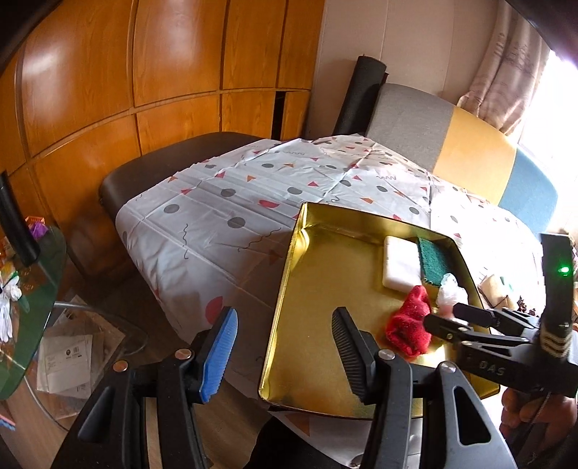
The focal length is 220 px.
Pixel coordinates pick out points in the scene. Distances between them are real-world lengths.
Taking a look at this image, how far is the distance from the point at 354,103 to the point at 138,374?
1.30 m

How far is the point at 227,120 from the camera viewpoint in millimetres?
846

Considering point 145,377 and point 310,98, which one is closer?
point 145,377

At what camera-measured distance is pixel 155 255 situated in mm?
297

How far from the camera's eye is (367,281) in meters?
0.29

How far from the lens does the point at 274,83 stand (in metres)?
0.92

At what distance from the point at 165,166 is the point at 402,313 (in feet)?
2.05

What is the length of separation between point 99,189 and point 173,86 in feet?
1.43

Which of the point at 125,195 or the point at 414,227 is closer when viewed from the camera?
the point at 414,227

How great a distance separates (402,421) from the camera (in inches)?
1.62

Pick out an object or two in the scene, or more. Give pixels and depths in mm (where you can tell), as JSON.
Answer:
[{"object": "red sparkly cloth", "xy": [410, 325], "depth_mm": 200}, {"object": "glass side table", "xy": [25, 296]}, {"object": "gold metal tray", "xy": [318, 289], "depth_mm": 275}, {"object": "white sponge", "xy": [401, 265], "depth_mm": 283}]

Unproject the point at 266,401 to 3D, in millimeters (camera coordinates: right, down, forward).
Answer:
(-13, 110, 136)

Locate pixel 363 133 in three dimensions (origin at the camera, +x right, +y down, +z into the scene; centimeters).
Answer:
(40.9, -61.5, 97.9)

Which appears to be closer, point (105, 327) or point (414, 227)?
point (414, 227)

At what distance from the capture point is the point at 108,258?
67.3cm

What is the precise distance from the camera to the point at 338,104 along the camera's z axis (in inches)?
46.23

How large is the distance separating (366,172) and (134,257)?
1.931ft

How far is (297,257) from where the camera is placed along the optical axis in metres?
0.31
